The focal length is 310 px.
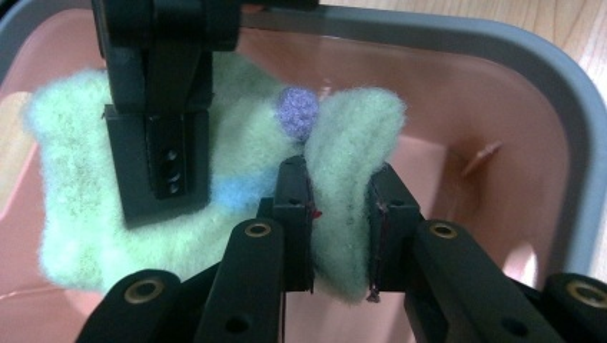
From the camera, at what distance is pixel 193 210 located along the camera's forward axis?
0.359ft

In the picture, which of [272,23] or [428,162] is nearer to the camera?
[272,23]

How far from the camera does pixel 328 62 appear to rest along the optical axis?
0.379 feet

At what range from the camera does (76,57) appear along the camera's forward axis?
0.19m

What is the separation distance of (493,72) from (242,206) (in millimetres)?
93

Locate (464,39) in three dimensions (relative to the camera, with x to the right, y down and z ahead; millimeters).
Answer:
(48, -39, 90)

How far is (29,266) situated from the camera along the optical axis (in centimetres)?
20.2

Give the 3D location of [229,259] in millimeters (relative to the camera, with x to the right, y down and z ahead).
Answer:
(-14, 18, 62)

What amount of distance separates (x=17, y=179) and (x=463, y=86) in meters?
0.25

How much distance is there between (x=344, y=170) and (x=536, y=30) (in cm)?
15.4

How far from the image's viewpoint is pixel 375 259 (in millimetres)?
80

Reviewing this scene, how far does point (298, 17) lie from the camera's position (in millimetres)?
108

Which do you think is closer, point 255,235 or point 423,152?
point 255,235

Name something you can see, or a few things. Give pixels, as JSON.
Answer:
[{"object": "small purple bobble", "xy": [298, 112]}, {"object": "fuzzy pale green cloth", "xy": [79, 215]}]

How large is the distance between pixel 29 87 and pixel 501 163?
0.25m

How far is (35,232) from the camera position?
202 millimetres

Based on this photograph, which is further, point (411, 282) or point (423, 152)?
point (423, 152)

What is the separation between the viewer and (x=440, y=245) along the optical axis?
6.7 cm
